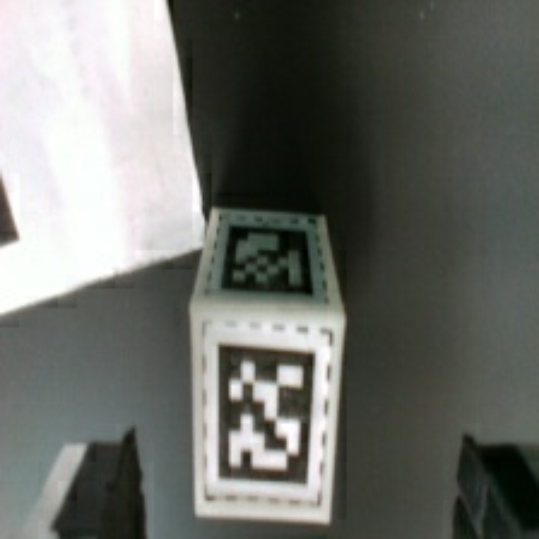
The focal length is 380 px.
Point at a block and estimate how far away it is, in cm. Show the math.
Location: (268, 318)
Endpoints: (192, 361), (339, 370)
Apparent size = √((339 − 192)² + (370 − 361)²) = 147 px
Actual size ≈ 3.1 cm
Depth = focal length × actual size / apparent size = 380 × 3.1 / 147 = 8.0 cm
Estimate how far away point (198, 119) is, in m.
0.098
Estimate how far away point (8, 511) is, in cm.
12.9
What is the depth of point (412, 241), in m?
0.107
